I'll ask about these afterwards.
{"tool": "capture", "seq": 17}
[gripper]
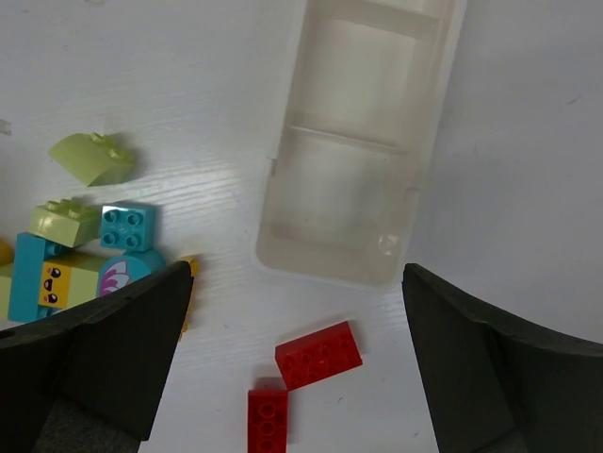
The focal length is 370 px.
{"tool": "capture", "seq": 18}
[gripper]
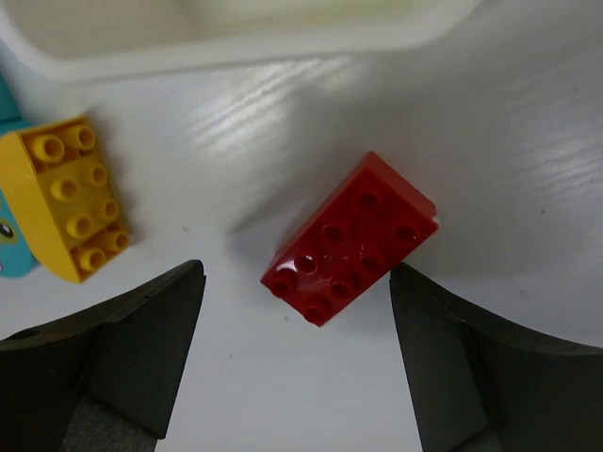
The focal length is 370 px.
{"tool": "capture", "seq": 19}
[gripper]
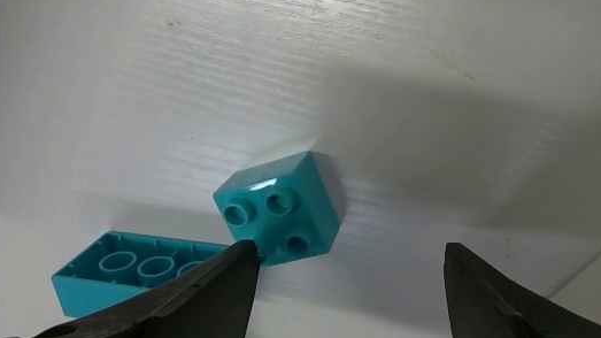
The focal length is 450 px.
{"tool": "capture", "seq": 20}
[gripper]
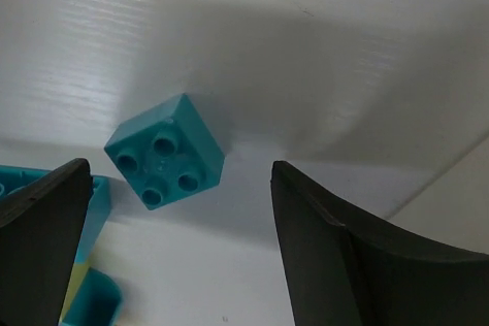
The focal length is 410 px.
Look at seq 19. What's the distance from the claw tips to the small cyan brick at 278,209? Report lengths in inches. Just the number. 1.0
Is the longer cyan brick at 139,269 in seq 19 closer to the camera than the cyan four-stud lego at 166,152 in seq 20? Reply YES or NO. NO
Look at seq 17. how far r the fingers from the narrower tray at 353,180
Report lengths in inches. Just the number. 6.0
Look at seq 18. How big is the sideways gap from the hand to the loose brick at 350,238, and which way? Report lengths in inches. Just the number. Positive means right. 0.8
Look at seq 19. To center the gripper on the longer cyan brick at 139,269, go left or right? left
